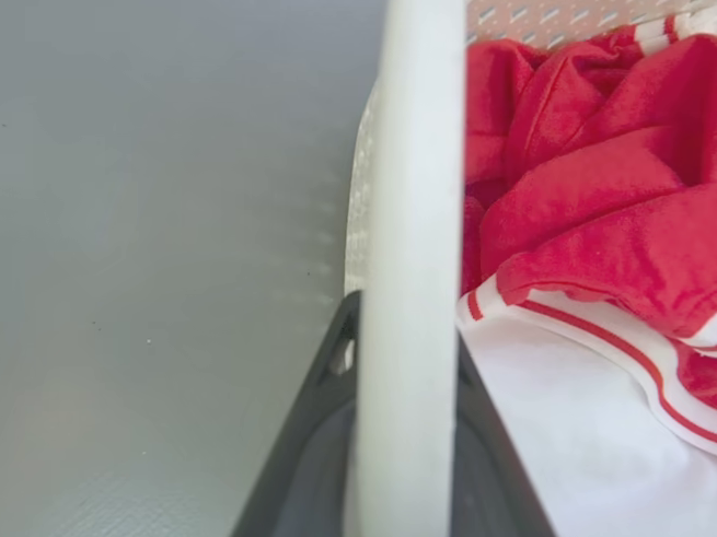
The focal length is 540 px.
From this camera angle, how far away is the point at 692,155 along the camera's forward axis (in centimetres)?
16.0

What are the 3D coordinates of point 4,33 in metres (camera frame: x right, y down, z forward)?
(-0.168, -0.112, 0.252)

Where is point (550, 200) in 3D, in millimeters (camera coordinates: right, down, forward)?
(58, -21, 161)

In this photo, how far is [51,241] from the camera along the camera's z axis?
0.24 meters

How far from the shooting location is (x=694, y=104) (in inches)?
6.43

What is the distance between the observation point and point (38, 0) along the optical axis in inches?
9.98

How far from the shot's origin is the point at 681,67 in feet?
0.54

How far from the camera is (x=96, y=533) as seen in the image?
21.0 centimetres

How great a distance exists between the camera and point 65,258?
9.20 inches

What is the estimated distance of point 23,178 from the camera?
241 millimetres

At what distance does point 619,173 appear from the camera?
0.519 ft
